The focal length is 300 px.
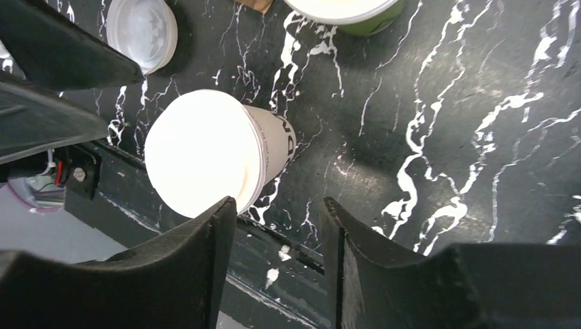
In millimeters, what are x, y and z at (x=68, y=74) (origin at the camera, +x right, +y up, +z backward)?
(-149, 62, -196)

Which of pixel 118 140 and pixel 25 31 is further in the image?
pixel 118 140

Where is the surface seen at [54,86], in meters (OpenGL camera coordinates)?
(-0.162, 0.056, -0.200)

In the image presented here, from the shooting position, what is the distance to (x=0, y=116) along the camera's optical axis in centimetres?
14.2

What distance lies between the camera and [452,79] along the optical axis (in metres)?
0.24

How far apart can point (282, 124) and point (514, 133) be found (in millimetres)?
189

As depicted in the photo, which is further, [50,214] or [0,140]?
[50,214]

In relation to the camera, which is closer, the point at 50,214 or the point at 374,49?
the point at 374,49

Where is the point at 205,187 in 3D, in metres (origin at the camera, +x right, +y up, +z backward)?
(-0.057, -0.013, -0.197)

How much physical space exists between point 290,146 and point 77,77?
0.17 m

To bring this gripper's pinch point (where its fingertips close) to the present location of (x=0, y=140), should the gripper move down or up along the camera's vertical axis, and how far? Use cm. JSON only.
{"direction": "up", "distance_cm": 3.1}

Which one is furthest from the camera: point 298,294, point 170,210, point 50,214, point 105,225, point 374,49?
point 50,214

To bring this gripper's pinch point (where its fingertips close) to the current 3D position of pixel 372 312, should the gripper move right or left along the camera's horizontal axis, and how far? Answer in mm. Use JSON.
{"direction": "right", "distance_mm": 24}

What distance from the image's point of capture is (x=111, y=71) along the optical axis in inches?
7.81

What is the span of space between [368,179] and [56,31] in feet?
0.84

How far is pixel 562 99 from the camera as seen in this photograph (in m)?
0.22

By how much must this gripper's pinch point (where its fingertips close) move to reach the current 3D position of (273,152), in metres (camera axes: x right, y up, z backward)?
(-0.006, 0.029, -0.075)

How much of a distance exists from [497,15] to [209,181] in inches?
9.61

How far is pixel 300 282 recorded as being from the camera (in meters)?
0.33

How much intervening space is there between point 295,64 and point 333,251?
0.22m

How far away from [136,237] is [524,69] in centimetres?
45.7

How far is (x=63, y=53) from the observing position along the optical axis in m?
0.19

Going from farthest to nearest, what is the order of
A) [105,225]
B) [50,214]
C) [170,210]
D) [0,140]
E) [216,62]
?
[50,214], [105,225], [170,210], [216,62], [0,140]

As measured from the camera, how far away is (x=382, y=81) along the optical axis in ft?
0.85

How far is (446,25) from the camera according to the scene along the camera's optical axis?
0.766ft

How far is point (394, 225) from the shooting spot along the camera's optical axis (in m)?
0.28

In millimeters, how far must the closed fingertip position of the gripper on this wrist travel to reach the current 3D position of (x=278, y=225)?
178
